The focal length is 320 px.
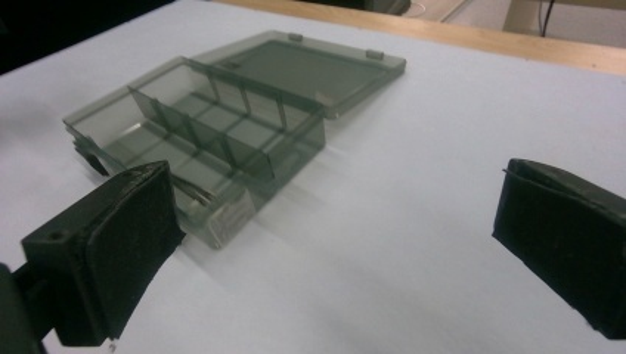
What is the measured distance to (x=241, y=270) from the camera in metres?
0.204

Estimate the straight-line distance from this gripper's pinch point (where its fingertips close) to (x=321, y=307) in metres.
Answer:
0.095

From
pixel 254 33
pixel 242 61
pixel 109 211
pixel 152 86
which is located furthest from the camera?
pixel 254 33

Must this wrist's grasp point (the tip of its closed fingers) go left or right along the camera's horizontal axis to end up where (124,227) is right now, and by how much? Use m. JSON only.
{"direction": "left", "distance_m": 0.047}

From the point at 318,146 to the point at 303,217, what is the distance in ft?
0.217

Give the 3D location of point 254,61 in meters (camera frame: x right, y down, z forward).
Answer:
(-0.069, -0.143, 0.390)

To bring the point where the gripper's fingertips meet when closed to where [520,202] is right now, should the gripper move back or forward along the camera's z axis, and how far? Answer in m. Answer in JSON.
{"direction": "back", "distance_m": 0.034}

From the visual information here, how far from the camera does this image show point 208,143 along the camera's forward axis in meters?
0.268

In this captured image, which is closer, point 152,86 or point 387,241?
point 387,241

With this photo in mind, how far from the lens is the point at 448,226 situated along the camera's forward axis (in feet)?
0.673

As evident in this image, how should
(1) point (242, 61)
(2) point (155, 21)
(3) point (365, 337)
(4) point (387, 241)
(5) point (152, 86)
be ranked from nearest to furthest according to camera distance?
(3) point (365, 337) → (4) point (387, 241) → (5) point (152, 86) → (1) point (242, 61) → (2) point (155, 21)

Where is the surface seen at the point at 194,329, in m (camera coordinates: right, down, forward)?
(-0.067, 0.087, 0.182)

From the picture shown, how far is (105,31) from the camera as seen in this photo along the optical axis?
0.604 m

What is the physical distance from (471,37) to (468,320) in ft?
1.181

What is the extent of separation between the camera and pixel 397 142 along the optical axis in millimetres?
265

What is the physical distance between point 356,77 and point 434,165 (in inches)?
5.48

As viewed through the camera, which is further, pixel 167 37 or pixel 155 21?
pixel 155 21

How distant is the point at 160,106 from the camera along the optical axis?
0.938ft

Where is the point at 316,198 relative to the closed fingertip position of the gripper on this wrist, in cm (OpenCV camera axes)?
(-0.5, 0.7, 12.4)

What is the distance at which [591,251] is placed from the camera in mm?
64

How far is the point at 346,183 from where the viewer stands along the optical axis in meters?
0.242

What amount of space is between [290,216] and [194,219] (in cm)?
6.6

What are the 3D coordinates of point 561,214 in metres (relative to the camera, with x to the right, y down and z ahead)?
(0.054, 0.008, 0.069)

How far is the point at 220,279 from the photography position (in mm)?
201

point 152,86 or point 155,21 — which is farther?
point 155,21

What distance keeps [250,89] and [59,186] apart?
19.2cm

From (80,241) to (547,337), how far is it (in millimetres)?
197
